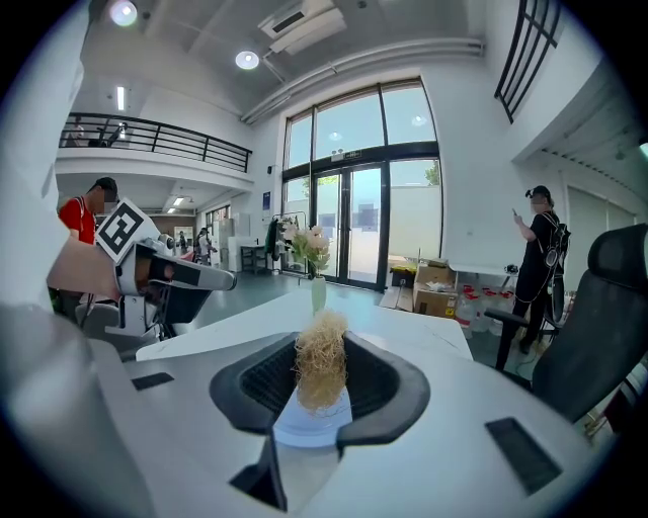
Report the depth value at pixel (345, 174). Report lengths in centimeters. 281 cm.
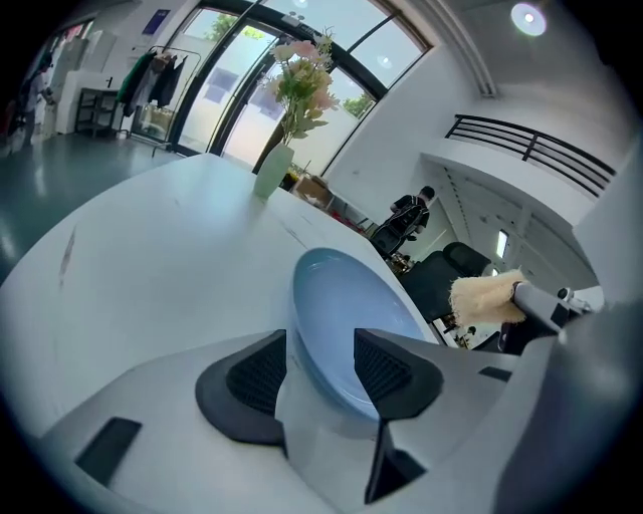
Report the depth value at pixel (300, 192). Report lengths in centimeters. 197 cm.
